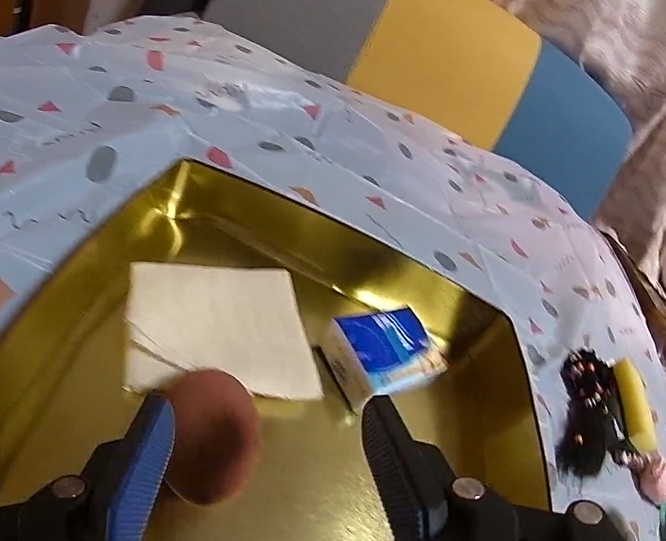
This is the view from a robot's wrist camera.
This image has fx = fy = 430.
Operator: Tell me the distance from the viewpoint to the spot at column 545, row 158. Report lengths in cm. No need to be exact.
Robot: 99 centimeters
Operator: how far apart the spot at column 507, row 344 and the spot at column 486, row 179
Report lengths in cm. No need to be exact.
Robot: 60 centimeters
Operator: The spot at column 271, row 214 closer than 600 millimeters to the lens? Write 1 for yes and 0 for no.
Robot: 1
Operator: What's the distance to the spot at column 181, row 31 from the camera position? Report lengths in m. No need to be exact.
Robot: 0.69 meters
